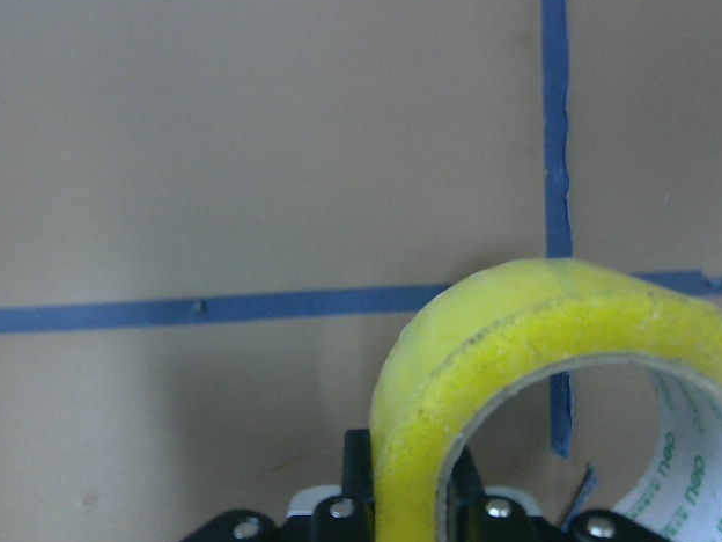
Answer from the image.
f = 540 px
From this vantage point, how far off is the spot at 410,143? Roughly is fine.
20 centimetres
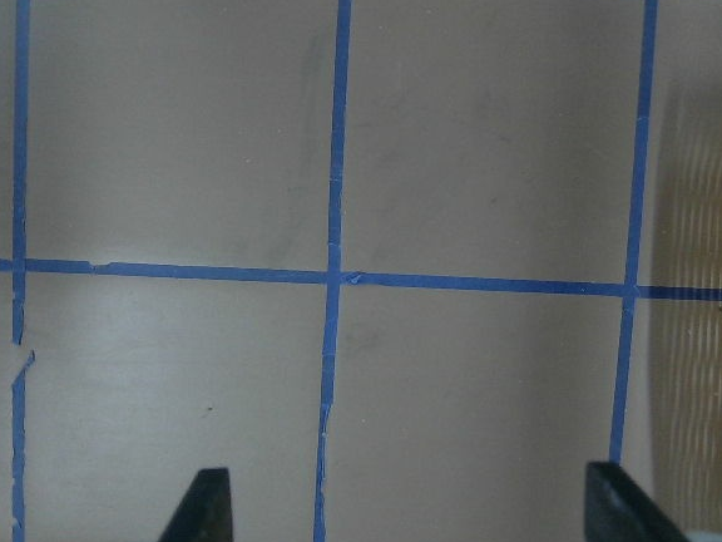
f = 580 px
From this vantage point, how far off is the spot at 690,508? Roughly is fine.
49 centimetres
